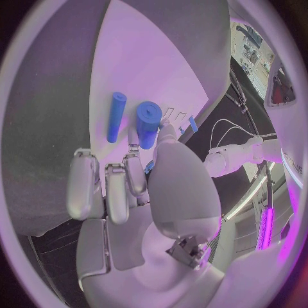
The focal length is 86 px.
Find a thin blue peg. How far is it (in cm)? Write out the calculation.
Position in the image: (115, 115)
Edges: (112, 142), (120, 93)
Span in pixels = sqrt((120 - 112)^2 + (142 - 93)^2) = 50 px
Physical span: about 4.7 cm
Distance from the camera = focal length * physical span / span in pixels = 86 * 4.7 / 50 = 8.1 cm
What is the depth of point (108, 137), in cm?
9.5
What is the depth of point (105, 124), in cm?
9.3
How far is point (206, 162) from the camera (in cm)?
32.3
